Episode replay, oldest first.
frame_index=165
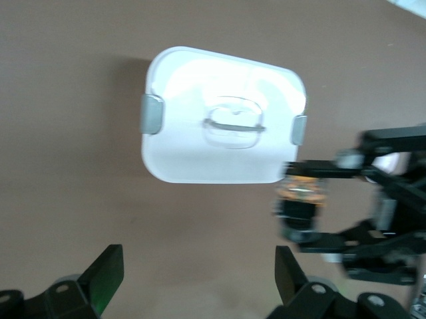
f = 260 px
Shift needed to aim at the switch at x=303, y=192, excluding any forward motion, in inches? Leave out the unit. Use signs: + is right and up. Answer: [4.2, 0.7]
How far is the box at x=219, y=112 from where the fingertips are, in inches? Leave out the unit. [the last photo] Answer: 13.4
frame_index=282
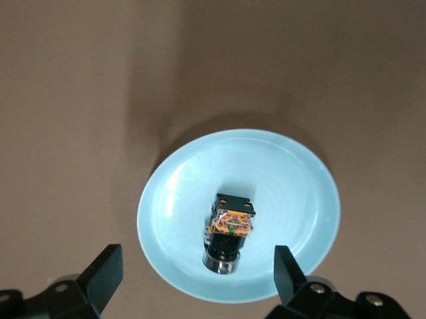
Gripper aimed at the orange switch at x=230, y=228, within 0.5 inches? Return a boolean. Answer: False
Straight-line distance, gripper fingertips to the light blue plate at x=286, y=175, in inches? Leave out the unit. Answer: 4.4
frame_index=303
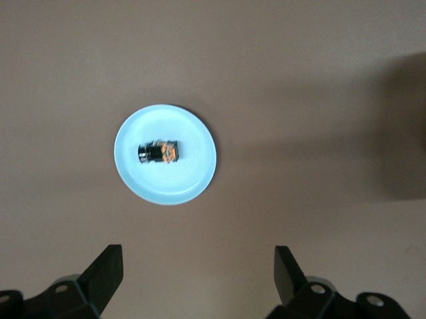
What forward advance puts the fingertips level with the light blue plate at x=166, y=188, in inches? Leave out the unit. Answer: 13.0
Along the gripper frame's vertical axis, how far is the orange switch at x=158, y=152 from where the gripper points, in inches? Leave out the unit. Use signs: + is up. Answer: 2.1
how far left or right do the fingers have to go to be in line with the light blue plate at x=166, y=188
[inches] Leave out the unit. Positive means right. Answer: -3.3
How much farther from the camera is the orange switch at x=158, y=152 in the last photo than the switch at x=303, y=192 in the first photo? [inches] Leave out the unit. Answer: 6.6
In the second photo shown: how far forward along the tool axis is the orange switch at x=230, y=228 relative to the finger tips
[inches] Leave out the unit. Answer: 2.2
